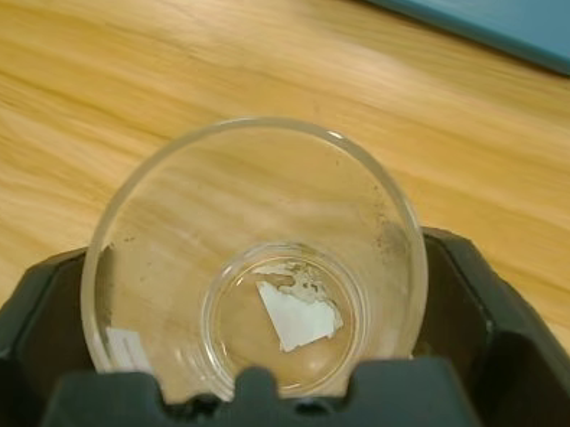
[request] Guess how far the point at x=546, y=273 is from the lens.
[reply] That's 6.3 inches.
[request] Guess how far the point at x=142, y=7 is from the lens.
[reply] That's 9.1 inches.
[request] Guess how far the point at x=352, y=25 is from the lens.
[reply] That's 8.2 inches.
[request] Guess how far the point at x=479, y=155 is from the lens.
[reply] That's 7.1 inches.
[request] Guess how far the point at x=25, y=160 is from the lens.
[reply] That's 8.2 inches.
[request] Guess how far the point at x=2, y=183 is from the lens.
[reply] That's 8.1 inches.
